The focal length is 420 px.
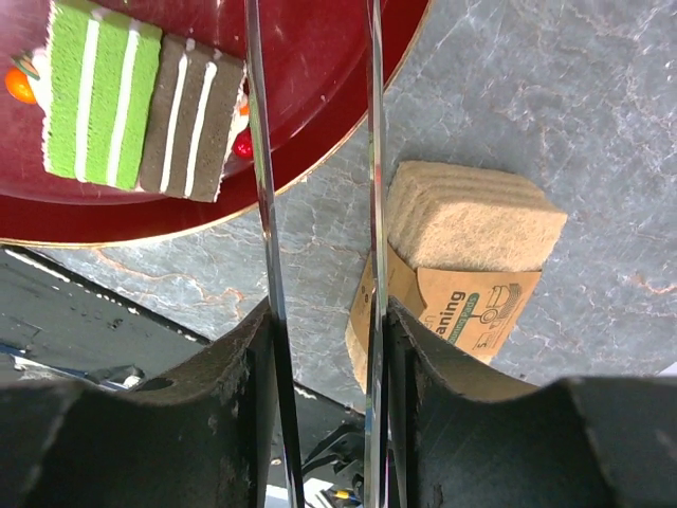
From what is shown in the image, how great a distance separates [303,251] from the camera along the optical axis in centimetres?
26.4

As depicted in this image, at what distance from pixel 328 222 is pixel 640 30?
22.1 centimetres

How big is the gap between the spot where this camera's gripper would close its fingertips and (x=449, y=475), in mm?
88

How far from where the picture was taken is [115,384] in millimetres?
274

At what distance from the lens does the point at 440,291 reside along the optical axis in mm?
243

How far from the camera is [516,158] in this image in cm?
27.4

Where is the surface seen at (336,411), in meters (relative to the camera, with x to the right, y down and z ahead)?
(0.000, 0.139, 0.369)

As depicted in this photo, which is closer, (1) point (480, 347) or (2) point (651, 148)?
(1) point (480, 347)

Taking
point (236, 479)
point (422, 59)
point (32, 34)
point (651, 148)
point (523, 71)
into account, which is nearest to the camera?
point (236, 479)

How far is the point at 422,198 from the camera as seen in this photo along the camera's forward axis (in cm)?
22.6

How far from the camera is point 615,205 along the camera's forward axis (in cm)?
33.1

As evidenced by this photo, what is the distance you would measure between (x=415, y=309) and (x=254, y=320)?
127mm

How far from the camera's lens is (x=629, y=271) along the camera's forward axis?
1.277 ft

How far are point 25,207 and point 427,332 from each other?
0.635ft

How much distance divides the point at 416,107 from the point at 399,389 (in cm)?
17.8

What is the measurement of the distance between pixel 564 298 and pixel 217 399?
391 millimetres

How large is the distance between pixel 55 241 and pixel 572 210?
338 mm

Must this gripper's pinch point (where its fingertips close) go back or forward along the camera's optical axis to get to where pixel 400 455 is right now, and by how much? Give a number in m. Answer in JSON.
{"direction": "back", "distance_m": 0.049}

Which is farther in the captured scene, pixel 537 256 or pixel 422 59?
pixel 537 256

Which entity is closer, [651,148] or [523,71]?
[523,71]

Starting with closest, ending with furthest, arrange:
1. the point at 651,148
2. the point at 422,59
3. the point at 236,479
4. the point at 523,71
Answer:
the point at 236,479, the point at 422,59, the point at 523,71, the point at 651,148

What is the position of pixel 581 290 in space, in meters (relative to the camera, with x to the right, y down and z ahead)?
(0.227, 0.032, 0.381)

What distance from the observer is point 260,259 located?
259mm

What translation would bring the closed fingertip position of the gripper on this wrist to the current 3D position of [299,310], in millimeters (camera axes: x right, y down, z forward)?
(-24, 21, 142)

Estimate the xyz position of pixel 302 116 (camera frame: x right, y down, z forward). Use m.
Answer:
(-0.018, -0.071, 0.212)

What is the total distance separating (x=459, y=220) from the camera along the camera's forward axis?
0.730ft

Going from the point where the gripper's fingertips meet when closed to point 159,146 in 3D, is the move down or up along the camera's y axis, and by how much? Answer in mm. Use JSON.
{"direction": "up", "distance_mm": 64}
